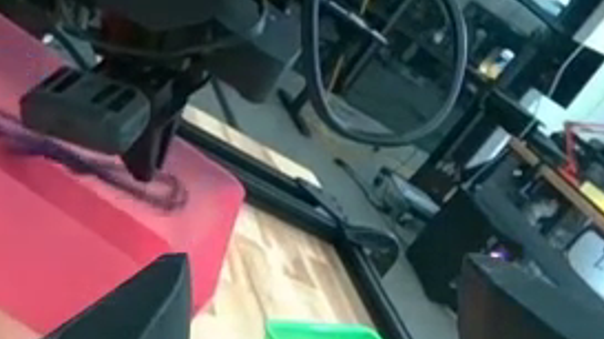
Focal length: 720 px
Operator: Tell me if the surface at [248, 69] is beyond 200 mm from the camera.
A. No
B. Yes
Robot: B
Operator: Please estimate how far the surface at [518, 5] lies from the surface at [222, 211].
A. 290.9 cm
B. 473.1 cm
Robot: B
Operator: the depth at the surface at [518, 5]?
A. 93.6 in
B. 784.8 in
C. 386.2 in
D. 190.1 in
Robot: D
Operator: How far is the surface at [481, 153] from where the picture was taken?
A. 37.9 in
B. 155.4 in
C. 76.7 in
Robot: B
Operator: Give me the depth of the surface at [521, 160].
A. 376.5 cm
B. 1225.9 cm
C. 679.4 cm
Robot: A
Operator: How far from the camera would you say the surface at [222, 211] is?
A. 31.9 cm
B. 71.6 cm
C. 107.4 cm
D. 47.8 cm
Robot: D
